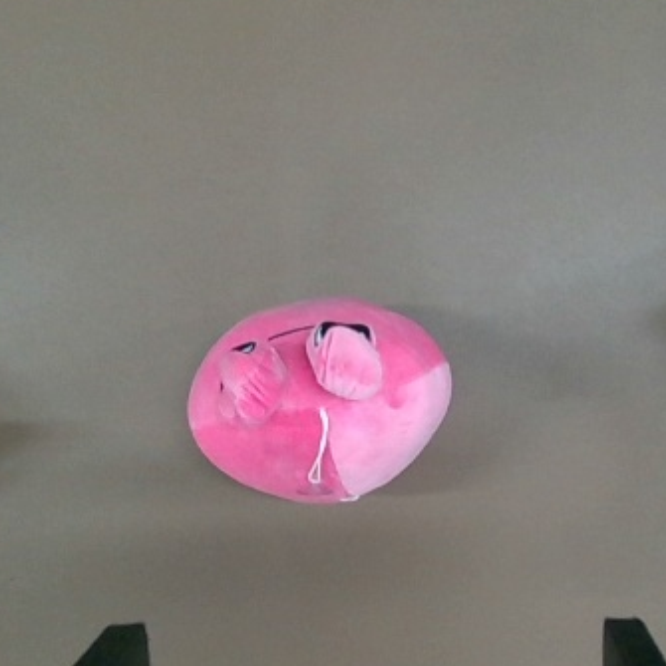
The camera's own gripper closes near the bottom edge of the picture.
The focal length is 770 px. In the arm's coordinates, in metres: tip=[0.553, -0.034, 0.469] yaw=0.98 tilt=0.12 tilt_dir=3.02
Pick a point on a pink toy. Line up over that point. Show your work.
Pink toy: pixel (319, 396)
Spot straight below the gripper: (438, 430)
Error right in the image: about -0.070 m
Error up in the image: about 0.031 m
Image right, in the arm's axes = (cos(yaw), sin(yaw)) = (cos(0.98), sin(0.98)) = (0.557, 0.830)
Image up, in the arm's axes = (-sin(yaw), cos(yaw)) = (-0.830, 0.557)
Move = error right * image right + error up * image up = -0.070 * (0.557, 0.830) + 0.031 * (-0.830, 0.557) = (-0.065, -0.041) m
Target = tip + move = (0.553, -0.034) + (-0.065, -0.041) = (0.488, -0.075) m
Distance to move = sqrt((-0.065)^2 + (-0.041)^2) = 0.077 m
Lined up before moving (within 0.02 m)? 0.077 >= 0.02, so no
